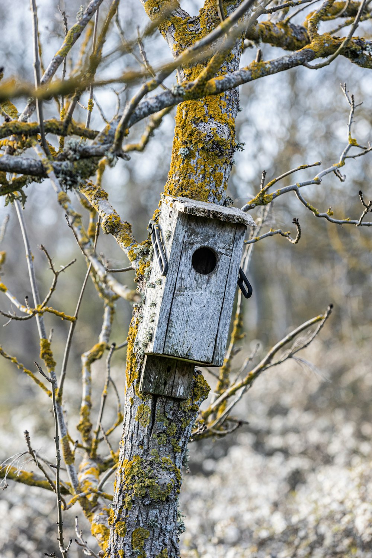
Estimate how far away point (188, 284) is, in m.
4.309
